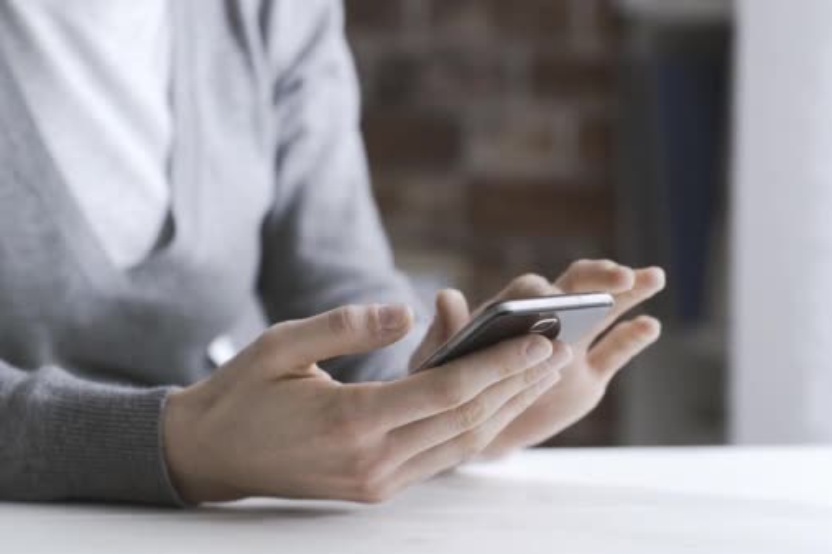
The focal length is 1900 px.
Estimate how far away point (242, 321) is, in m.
1.322
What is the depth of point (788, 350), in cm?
159.4
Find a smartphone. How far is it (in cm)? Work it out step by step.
Pixel: (525, 323)
Endpoints: (418, 369), (614, 300)
Size in pixels = √((614 − 418)² + (369 − 300)²) = 208 px
Actual size ≈ 9.9 cm
Depth = focal length × actual size ÷ size in pixels = 1900 × 9.9 ÷ 208 = 90.4 cm
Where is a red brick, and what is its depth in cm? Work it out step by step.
Pixel: (538, 209)
Endpoints: (469, 206), (610, 211)
Size in pixels = √((610 − 469)² + (211 − 206)²) = 141 px
Actual size ≈ 19.3 cm
Depth = focal length × actual size ÷ size in pixels = 1900 × 19.3 ÷ 141 = 260.1 cm
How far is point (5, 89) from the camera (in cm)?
116.8
